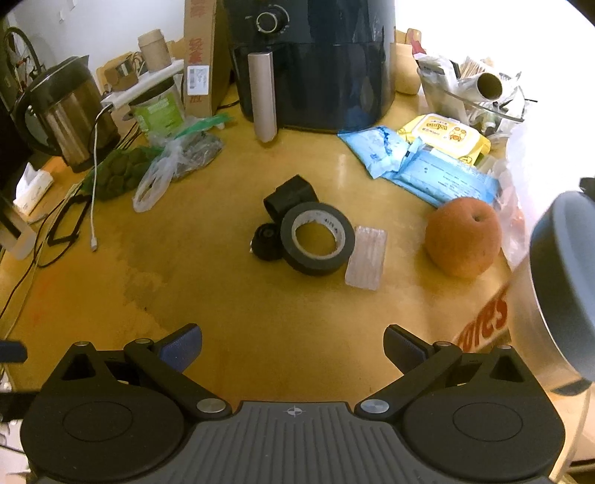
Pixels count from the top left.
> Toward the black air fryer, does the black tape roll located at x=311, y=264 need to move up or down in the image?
up
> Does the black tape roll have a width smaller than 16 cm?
Yes
